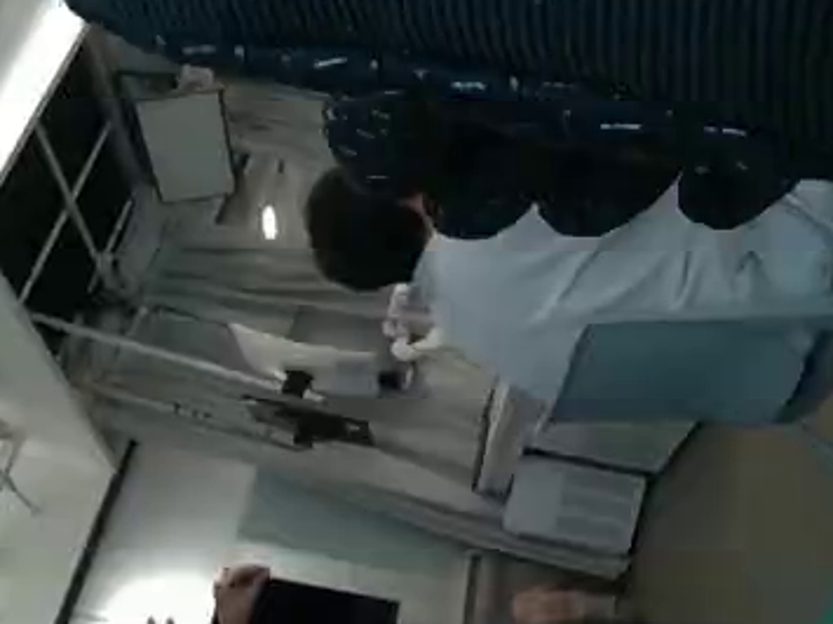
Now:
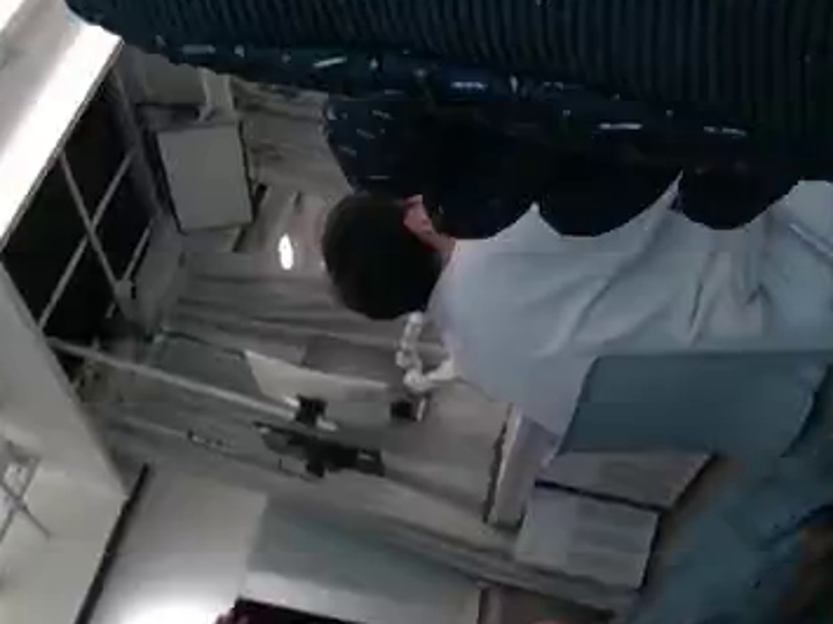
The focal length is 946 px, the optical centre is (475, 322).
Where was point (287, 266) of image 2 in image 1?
[271, 236]
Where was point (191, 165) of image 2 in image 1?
[171, 135]
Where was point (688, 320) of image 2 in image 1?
[677, 286]
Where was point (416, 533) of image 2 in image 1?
[405, 502]
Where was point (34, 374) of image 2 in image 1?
[16, 349]
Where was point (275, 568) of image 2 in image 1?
[265, 538]
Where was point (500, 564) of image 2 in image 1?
[489, 531]
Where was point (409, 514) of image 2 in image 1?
[398, 484]
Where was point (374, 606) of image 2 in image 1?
[364, 574]
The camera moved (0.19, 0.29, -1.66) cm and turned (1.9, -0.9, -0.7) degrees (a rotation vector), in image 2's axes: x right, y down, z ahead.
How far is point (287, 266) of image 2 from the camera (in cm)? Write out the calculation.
In image 1: (271, 236)
Lens distortion: small
Corrected for the turn = (271, 236) rotated by (-1.9, 0.9, 0.7) degrees = (288, 265)
Parallax in x = 288 − 287 = 1 px, too small to triangulate
Depth ≈ 497.6 cm
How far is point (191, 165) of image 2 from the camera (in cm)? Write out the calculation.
In image 1: (171, 135)
Lens distortion: small
Corrected for the turn = (171, 135) rotated by (-1.9, 0.9, 0.7) degrees = (191, 165)
Parallax in x = 191 − 191 = 0 px, too small to triangulate
Depth ≈ 459.9 cm
